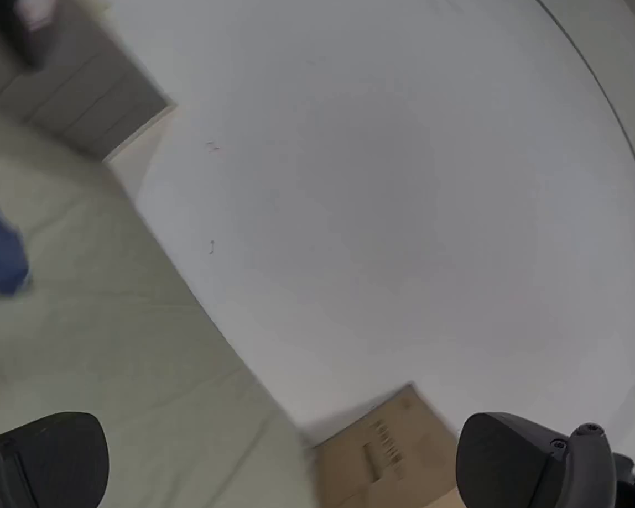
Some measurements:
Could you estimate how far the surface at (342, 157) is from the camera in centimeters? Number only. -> 118.2
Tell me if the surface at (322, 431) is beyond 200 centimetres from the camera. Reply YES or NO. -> NO.
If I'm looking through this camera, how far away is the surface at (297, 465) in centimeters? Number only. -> 85.5
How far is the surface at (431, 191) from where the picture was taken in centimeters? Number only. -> 120.5
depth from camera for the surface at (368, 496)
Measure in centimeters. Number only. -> 75.3
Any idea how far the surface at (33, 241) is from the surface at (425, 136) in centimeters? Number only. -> 134.0
